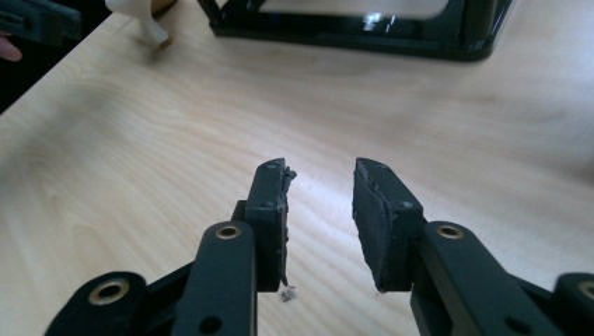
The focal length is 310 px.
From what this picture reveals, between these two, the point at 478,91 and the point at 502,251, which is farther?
the point at 478,91

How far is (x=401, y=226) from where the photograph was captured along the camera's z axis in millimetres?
72

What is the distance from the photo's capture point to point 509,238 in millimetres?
140

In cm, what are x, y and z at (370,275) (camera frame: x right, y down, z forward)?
(3.8, 5.4, 15.4)

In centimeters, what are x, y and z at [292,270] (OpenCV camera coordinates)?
(-0.2, 5.7, 16.9)

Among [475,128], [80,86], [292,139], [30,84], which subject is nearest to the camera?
[475,128]

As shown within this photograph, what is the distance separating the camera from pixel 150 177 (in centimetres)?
25.2

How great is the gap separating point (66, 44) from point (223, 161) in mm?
455

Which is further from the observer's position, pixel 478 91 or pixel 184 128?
pixel 184 128

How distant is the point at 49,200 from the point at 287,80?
251mm

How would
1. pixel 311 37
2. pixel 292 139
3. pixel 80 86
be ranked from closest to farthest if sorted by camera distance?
1. pixel 292 139
2. pixel 311 37
3. pixel 80 86

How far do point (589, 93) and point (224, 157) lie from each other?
224mm

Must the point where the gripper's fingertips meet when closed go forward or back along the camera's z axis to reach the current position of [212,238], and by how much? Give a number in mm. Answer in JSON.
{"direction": "back", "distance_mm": 44}

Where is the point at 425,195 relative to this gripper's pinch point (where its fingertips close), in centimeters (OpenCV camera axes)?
(6.1, 0.8, 5.2)

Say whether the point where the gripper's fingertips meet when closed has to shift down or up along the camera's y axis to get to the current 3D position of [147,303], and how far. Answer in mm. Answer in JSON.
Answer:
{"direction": "down", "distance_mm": 20}

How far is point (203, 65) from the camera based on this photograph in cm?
30.9

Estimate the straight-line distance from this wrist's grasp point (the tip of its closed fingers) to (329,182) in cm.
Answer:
7.7

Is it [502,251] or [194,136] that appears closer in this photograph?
[502,251]

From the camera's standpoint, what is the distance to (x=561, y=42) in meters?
0.182

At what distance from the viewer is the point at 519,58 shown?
7.32 inches

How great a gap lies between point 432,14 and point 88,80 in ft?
1.323

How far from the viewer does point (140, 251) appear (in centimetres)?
21.5

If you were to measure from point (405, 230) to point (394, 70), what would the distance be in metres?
0.173

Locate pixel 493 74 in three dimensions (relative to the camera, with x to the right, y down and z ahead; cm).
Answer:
(12.2, -5.7, 18.6)

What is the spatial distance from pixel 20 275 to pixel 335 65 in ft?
1.008

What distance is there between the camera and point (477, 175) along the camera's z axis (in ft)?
0.524

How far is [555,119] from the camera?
0.160m
